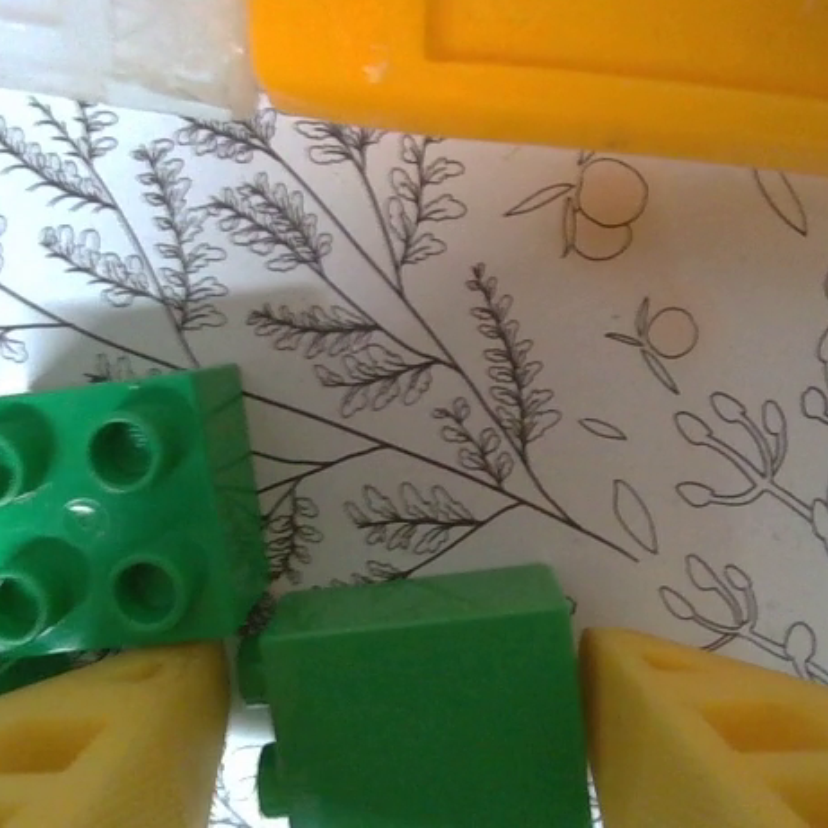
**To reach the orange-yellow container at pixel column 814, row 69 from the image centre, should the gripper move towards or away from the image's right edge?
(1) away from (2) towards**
2

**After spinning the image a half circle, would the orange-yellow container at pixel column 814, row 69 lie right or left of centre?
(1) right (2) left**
2

